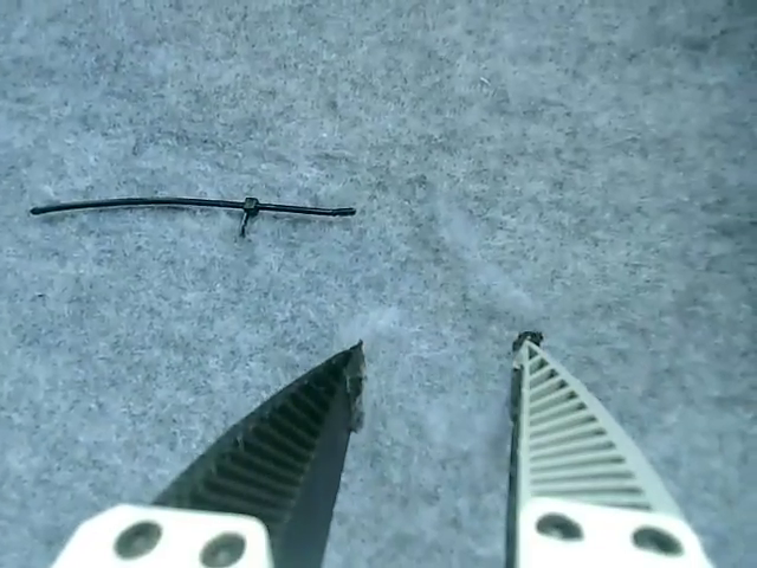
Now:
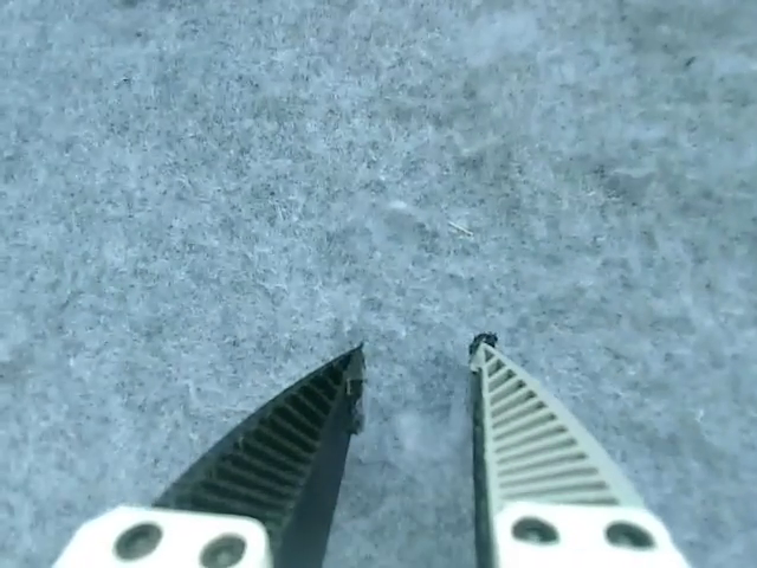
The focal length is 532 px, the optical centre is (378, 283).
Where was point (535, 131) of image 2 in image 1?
[396, 393]
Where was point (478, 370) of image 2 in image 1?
on the gripper
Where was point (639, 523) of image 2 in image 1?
on the gripper
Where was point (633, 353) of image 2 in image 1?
out of view
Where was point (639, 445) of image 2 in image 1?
out of view
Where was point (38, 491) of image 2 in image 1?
out of view
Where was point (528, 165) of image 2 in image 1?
[390, 420]
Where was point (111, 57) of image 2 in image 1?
[28, 271]
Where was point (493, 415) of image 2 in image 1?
on the gripper
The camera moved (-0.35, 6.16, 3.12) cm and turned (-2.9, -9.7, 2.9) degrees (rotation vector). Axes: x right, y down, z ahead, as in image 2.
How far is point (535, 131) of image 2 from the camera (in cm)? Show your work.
Match in image 1: (396, 393)
Lens distortion: small
Corrected for the turn = (396, 393) rotated by (2.9, 9.7, -2.9) degrees = (492, 364)
Disparity in y = 364 - 131 = 233 px
Pixels from centre = 364 - 283 = 81 px
Depth = (focal length · move down - pixels from centre · move ahead) / disparity = (532 · 6.16 - 81 · 3.12) / 233 = (3277.12 - 252.72) / 233 = 3024.4 / 233 = 13.0 cm
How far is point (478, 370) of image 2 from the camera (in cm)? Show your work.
Match in image 1: it moves with the camera, so can't triangulate
Estimated depth ≈ 12.2 cm
